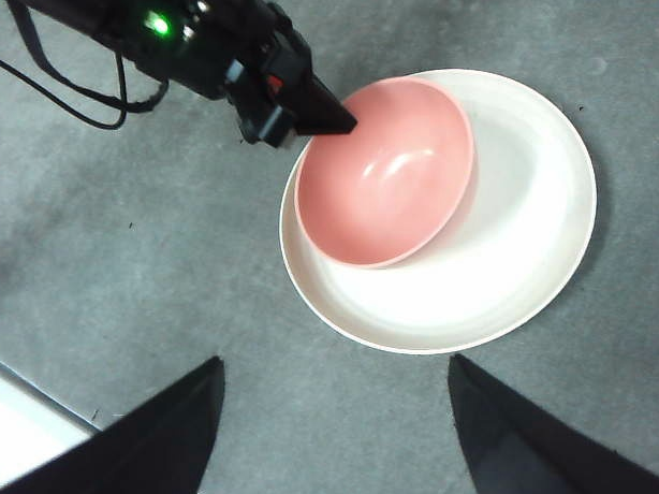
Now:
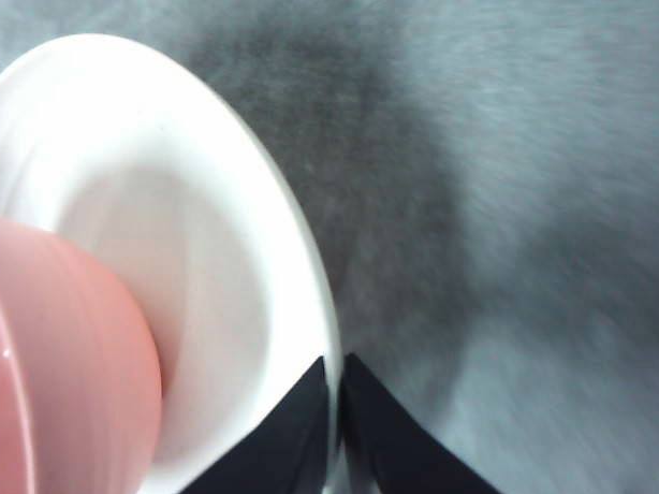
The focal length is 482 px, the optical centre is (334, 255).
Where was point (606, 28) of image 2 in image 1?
[467, 47]
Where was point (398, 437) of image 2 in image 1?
on the gripper
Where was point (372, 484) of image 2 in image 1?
on the gripper
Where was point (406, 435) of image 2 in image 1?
on the gripper
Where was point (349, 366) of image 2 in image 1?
on the gripper
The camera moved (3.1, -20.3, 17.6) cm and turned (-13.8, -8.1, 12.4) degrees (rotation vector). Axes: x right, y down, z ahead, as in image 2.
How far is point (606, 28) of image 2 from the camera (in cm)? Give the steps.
Same point in image 1: (467, 47)
Lens distortion: small
With the camera's turn undone = (467, 47) rotated by (13.8, 8.1, -12.4) degrees = (499, -164)
Disparity in y = -164 − 28 = -192 px
Pixels from centre = -164 − 255 = -419 px
Depth = (focal length × move down − pixels from centre × move ahead) ÷ disparity = (482 × (-20.3) − (-419) × 17.6) ÷ (-192) = (-9784.6 − (-7374.4)) ÷ (-192) = -2410.2 ÷ (-192) = 12.6 cm
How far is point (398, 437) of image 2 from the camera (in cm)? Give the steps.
Same point in image 1: it moves with the camera, so can't triangulate
Estimated depth ≈ 8.2 cm
